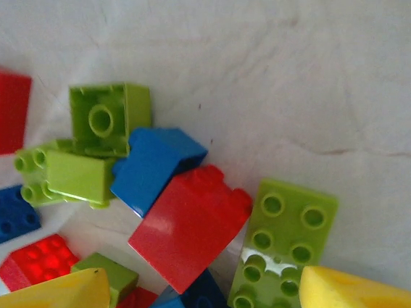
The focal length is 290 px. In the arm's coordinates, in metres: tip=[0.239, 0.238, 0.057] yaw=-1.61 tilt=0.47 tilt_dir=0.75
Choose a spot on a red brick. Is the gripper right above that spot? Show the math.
Red brick: at (188, 224)
Where the gripper would land: (216, 263)
Error right in the image ≈ -0.012 m
Error up in the image ≈ 0.015 m
Image right, in the arm's axes = (cos(yaw), sin(yaw)) = (cos(-1.61), sin(-1.61)) = (-0.039, -0.999)
Image up, in the arm's axes = (-sin(yaw), cos(yaw)) = (0.999, -0.039)
Move = error right × image right + error up × image up = -0.012 × (-0.039, -0.999) + 0.015 × (0.999, -0.039) = (0.015, 0.011) m
New position = tip + move = (0.239, 0.238) + (0.015, 0.011) = (0.254, 0.249) m
Distance to move = √(0.015² + 0.011²) = 0.019 m
Lined up (within 0.02 m)? 0.019 < 0.02, so yes
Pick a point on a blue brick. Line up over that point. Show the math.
Blue brick: at (155, 163)
Where the gripper would land: (216, 263)
Error right in the image ≈ -0.024 m
Error up in the image ≈ 0.037 m
Image right, in the arm's axes = (cos(yaw), sin(yaw)) = (cos(-1.61), sin(-1.61)) = (-0.039, -0.999)
Image up, in the arm's axes = (-sin(yaw), cos(yaw)) = (0.999, -0.039)
Move = error right × image right + error up × image up = -0.024 × (-0.039, -0.999) + 0.037 × (0.999, -0.039) = (0.038, 0.023) m
New position = tip + move = (0.239, 0.238) + (0.038, 0.023) = (0.277, 0.261) m
Distance to move = √(0.038² + 0.023²) = 0.044 m
Lined up before the move (within 0.02 m)? 0.044 ≥ 0.02, so no
